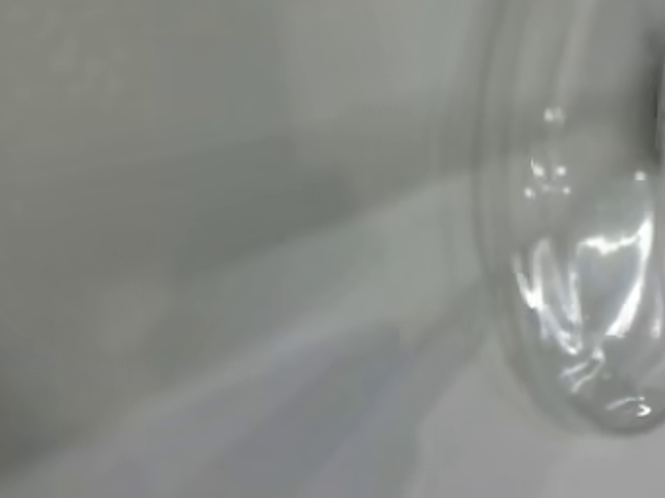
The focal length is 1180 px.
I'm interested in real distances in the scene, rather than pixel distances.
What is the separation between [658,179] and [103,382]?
0.13 meters

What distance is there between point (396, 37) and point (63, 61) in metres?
0.05

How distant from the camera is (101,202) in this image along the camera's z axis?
11.8 centimetres

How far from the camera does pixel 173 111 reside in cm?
12.5

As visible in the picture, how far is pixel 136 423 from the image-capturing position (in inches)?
4.85

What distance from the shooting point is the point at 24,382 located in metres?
0.11

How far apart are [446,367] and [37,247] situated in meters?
0.07

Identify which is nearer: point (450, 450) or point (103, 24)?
point (103, 24)

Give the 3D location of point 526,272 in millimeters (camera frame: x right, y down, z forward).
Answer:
(30, 4, 181)

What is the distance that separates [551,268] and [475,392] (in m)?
0.03

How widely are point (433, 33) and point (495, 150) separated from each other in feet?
0.07

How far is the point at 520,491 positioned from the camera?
0.18m

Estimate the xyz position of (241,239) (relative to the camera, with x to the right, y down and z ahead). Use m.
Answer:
(-0.010, -0.001, 0.133)

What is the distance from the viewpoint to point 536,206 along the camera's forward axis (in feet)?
0.60

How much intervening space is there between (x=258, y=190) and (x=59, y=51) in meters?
0.03

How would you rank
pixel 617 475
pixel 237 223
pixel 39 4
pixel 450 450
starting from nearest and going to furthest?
1. pixel 39 4
2. pixel 237 223
3. pixel 450 450
4. pixel 617 475

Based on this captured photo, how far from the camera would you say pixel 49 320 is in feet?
0.37

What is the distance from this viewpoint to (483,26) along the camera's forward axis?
0.17 meters

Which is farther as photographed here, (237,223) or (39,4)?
(237,223)

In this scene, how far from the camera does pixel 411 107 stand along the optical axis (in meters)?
0.16

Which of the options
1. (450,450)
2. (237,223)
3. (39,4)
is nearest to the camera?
(39,4)

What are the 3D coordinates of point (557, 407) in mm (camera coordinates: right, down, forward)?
(37, 26, 192)

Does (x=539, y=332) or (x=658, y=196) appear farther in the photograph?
(x=658, y=196)
